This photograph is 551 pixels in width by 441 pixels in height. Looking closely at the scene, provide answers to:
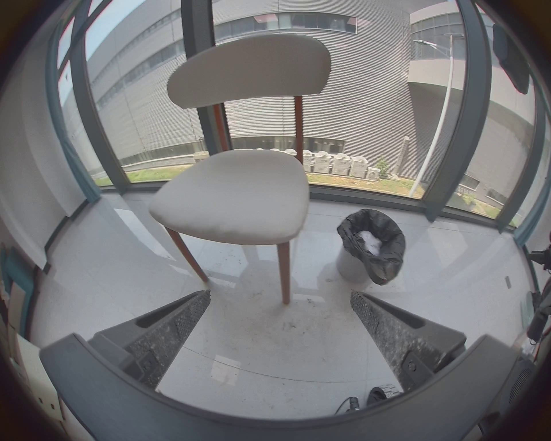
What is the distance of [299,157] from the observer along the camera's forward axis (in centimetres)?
53.0

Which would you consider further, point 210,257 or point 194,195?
point 210,257

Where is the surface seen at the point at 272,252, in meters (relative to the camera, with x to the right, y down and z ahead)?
(-0.014, 0.151, 0.710)

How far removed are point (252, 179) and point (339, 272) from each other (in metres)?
0.543

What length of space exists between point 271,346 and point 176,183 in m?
0.612

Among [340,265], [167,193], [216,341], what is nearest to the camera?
[167,193]

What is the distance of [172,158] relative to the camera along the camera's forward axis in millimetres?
1023

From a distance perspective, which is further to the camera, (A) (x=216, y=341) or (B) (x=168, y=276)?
(B) (x=168, y=276)

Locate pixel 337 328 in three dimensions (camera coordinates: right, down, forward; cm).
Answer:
(23.1, 40.2, 46.2)

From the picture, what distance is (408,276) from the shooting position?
0.555 metres

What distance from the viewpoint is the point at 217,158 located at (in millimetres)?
456

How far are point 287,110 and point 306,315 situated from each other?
97.2cm

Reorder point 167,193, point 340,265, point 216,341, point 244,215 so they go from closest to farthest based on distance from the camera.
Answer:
point 244,215
point 167,193
point 216,341
point 340,265

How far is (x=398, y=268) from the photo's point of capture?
14.47 inches

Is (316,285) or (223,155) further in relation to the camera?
(316,285)

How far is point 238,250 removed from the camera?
721 millimetres

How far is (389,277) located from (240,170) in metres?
0.530

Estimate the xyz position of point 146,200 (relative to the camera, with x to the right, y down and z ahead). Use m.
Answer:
(-1.176, -0.186, 1.091)

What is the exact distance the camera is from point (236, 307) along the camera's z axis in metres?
0.538

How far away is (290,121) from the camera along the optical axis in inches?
28.86

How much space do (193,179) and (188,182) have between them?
0.016 metres

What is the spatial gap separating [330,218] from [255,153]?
583 mm

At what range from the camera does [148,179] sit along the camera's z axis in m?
1.225
